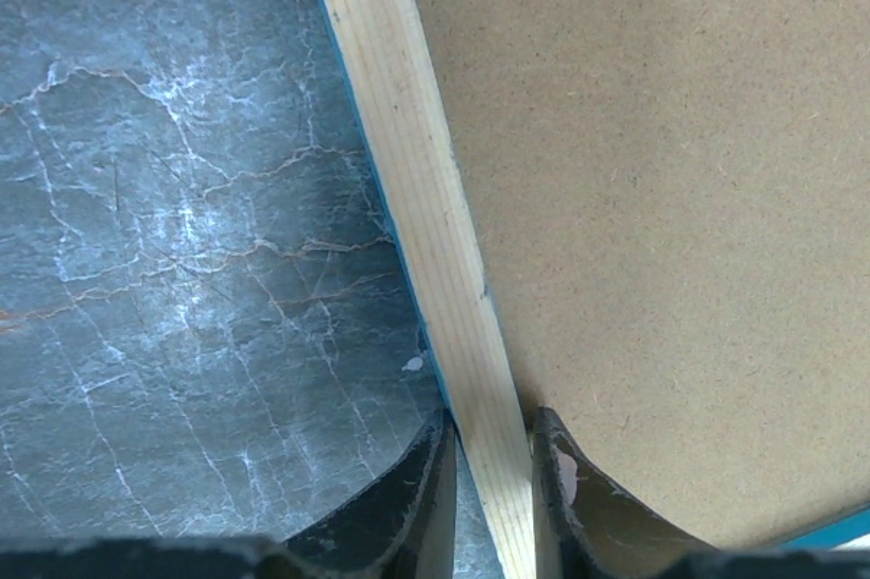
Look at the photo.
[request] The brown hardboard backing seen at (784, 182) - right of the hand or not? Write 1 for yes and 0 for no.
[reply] 1
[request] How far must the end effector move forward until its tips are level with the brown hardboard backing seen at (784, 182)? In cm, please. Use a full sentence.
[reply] In the gripper's forward direction, the gap from the tips to the brown hardboard backing seen at (784, 182) measures 4 centimetres.
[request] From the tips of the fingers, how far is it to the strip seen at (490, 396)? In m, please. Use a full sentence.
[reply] Distance from the claw tips to the strip seen at (490, 396) is estimated at 0.01 metres.
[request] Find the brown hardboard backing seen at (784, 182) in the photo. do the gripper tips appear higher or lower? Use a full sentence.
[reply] The gripper tips are lower in the photo.
